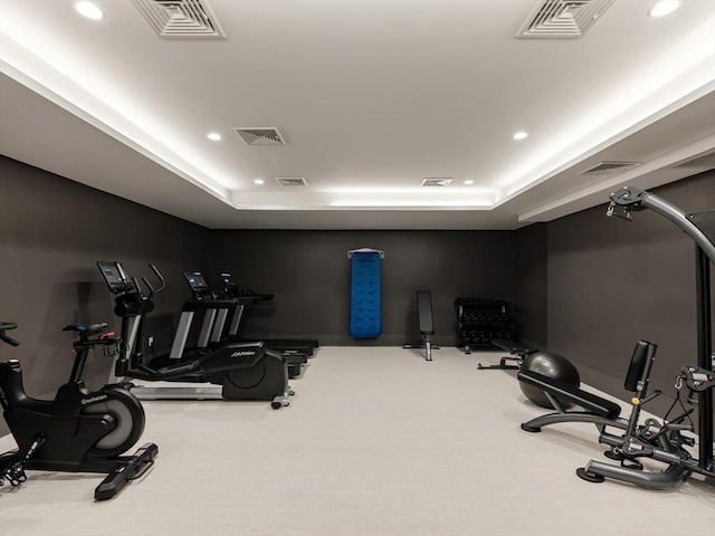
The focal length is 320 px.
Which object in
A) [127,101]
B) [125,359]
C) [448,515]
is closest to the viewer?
[448,515]

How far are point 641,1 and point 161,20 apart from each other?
249 cm

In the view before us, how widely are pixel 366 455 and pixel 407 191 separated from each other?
377 centimetres

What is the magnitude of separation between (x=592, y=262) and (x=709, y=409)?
2599 millimetres

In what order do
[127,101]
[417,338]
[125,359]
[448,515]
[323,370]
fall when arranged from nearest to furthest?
[448,515] → [127,101] → [125,359] → [323,370] → [417,338]

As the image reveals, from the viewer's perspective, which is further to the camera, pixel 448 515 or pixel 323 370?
pixel 323 370

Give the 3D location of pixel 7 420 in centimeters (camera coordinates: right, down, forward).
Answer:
(-227, 99, 210)

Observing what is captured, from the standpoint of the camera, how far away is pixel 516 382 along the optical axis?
171 inches

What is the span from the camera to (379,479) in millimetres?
2176

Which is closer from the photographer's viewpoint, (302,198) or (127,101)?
(127,101)

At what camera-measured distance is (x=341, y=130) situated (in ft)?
10.0

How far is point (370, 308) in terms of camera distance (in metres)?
6.34

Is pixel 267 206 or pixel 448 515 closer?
pixel 448 515

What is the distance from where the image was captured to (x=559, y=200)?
168 inches

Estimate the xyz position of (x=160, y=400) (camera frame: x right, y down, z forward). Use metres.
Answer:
(-2.22, 1.49, 3.65)

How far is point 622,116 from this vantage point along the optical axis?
2.68m

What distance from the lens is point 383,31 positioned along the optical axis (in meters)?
1.84

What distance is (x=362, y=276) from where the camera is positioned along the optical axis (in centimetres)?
632

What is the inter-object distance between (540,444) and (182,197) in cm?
473

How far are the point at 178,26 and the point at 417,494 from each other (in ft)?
10.1

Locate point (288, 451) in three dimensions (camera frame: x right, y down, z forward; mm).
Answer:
(-535, 1430, 2523)

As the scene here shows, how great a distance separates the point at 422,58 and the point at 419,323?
4.71 metres

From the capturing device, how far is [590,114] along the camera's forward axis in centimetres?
279
